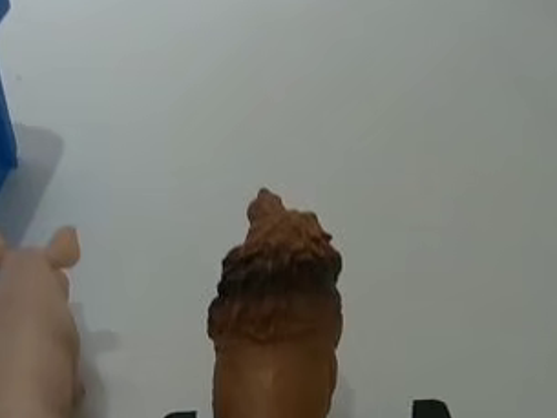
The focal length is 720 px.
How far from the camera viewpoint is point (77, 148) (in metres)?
0.311

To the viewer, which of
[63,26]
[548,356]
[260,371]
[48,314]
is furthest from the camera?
[63,26]

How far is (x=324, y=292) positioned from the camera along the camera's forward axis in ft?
0.559

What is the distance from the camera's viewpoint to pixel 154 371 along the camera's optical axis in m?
0.229

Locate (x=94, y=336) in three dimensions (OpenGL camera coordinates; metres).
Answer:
(-0.061, -0.043, -0.238)

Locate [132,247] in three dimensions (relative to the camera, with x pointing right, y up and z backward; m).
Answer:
(-0.054, -0.015, -0.269)

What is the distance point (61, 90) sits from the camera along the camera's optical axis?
1.127 feet

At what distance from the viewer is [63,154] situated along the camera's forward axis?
308 mm

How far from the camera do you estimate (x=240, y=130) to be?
0.325 meters

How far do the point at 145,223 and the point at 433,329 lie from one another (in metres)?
0.115

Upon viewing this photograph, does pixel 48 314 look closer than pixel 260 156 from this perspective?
Yes

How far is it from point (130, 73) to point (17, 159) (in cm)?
8.2

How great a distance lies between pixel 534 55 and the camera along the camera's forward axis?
38.1 cm

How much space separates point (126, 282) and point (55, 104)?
11.8 cm

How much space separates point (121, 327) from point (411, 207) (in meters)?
0.125

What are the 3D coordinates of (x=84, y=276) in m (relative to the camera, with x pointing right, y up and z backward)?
(-0.069, -0.024, -0.257)

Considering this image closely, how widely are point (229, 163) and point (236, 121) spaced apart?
3.0cm

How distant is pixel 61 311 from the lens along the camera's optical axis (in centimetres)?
18.7

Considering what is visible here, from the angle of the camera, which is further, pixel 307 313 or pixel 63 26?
pixel 63 26

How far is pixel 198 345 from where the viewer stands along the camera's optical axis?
23.7cm

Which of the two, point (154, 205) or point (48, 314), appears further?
point (154, 205)

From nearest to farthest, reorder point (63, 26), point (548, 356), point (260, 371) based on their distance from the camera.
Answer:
point (260, 371) → point (548, 356) → point (63, 26)

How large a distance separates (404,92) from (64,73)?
16.5cm
